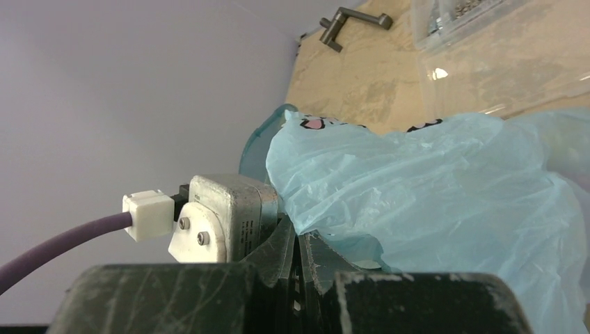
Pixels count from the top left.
If I'm looking through this camera, how far away is the spot at pixel (x=499, y=53)? Reply in plain English.
The spot at pixel (x=499, y=53) sits about 38cm away.

Of the two, the spot at pixel (x=72, y=238) and the spot at pixel (x=506, y=251), which one is farther back? Reply in plain English.
Farther: the spot at pixel (x=506, y=251)

depth check: the spot at pixel (x=135, y=197) beyond the spot at pixel (x=452, y=195)? True or false?
false

Which one is closer up, the spot at pixel (x=142, y=116) or the spot at pixel (x=408, y=89)? Reply in plain English.
It's the spot at pixel (x=408, y=89).

